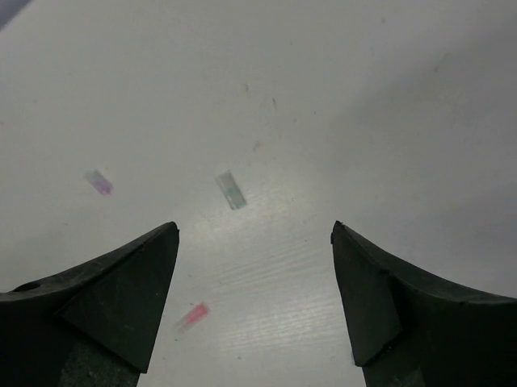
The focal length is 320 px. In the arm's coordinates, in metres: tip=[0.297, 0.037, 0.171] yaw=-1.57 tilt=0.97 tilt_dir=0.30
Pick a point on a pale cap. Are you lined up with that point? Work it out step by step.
Pale cap: at (232, 191)
Where the gripper would land, going straight down: (332, 216)
Gap right in the image ≈ -0.106 m
Gap up in the image ≈ 0.025 m
Image right, in the arm's axes = (cos(yaw), sin(yaw)) = (cos(-1.57), sin(-1.57)) = (0.001, -1.000)
Image up, in the arm's axes = (-sin(yaw), cos(yaw)) = (1.000, 0.001)
Move = gap right × image right + gap up × image up = -0.106 × (0.001, -1.000) + 0.025 × (1.000, 0.001) = (0.025, 0.106) m
Goal = tip + move = (0.297, 0.037) + (0.025, 0.106) = (0.322, 0.143) m
Distance to move = √(0.025² + 0.106²) = 0.109 m
Lined up (within 0.02 m)? 0.109 ≥ 0.02, so no
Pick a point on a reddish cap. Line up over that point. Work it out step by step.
Reddish cap: at (192, 317)
Where the gripper would land, going straight down: (332, 216)
Gap right in the image ≈ -0.157 m
Gap up in the image ≈ -0.117 m
Image right, in the arm's axes = (cos(yaw), sin(yaw)) = (cos(-1.57), sin(-1.57)) = (0.001, -1.000)
Image up, in the arm's axes = (-sin(yaw), cos(yaw)) = (1.000, 0.001)
Move = gap right × image right + gap up × image up = -0.157 × (0.001, -1.000) + (-0.117) × (1.000, 0.001) = (-0.117, 0.157) m
Goal = tip + move = (0.297, 0.037) + (-0.117, 0.157) = (0.180, 0.194) m
Distance to move = √((-0.117)² + 0.157²) = 0.196 m
Lined up already (within 0.02 m)? 0.196 ≥ 0.02, so no
